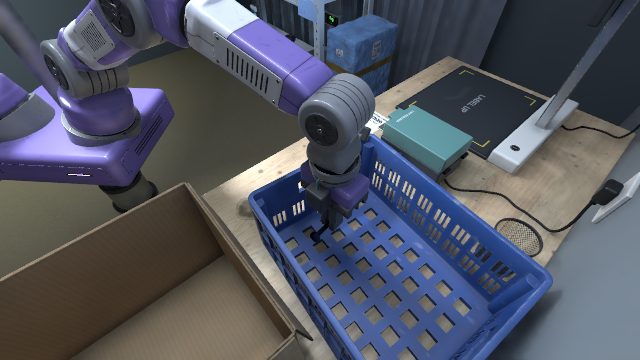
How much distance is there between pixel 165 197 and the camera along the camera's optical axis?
0.43 metres

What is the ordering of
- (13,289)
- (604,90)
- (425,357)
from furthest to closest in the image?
(604,90) > (425,357) > (13,289)

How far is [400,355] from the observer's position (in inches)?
19.67

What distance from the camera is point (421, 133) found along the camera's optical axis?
28.18 inches

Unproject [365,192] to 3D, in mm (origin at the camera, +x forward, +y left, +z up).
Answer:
(409, -65, -18)

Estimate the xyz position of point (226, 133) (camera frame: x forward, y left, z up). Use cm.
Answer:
(225.7, 73.2, 36.4)

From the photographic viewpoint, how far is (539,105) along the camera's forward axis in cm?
93.7

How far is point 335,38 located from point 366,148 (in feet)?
4.77

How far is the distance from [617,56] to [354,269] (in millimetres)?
1791

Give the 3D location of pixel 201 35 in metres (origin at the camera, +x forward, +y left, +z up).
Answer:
(0.328, 0.135, 0.165)

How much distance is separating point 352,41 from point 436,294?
1.59m

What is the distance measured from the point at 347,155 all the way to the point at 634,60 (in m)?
1.86

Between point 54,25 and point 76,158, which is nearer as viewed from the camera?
point 76,158

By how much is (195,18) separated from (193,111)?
2.36m

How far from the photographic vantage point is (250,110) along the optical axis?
8.027 feet

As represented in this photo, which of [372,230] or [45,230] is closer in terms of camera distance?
[372,230]

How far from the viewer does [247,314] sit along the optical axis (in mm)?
541

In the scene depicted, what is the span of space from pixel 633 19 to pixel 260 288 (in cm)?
197.9

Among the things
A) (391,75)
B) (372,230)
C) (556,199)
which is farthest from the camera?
(391,75)

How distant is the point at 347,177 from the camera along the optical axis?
1.218ft

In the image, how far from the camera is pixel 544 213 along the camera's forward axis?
0.69m

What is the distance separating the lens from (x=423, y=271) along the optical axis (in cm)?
59.6

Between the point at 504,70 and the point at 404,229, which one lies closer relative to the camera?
the point at 404,229
